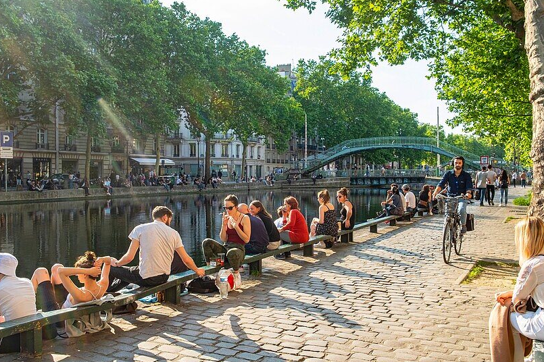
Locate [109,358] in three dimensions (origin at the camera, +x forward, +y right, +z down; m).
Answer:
(5.19, -1.51, 1.65)

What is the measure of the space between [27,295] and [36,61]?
31881 mm

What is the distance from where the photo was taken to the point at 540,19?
26.1 ft

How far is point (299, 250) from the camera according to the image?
12.3 metres

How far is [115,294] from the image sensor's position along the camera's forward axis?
259 inches

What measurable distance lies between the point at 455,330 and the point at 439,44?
12.1 meters

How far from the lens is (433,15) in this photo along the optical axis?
14.7 meters

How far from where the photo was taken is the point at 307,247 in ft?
37.4

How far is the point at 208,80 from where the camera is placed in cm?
5576

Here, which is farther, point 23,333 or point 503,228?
point 503,228

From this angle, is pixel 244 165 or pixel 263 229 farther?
pixel 244 165

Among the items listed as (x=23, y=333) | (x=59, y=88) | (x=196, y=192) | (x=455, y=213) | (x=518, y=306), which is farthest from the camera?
(x=196, y=192)

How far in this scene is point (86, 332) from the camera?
5958 millimetres

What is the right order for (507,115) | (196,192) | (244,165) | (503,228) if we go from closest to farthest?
(503,228) < (507,115) < (196,192) < (244,165)

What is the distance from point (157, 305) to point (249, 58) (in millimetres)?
54801

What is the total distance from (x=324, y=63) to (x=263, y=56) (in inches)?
1839

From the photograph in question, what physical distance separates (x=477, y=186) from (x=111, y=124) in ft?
90.6

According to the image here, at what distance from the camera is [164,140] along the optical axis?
2861 inches

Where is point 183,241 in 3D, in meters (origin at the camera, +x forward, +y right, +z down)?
(15.62, -2.48, 1.69)

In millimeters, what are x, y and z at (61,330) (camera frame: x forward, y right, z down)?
(6020, -2269, 1611)

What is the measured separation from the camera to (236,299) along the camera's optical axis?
7632 millimetres

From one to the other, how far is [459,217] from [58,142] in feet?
149

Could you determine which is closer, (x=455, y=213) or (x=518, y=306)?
(x=518, y=306)
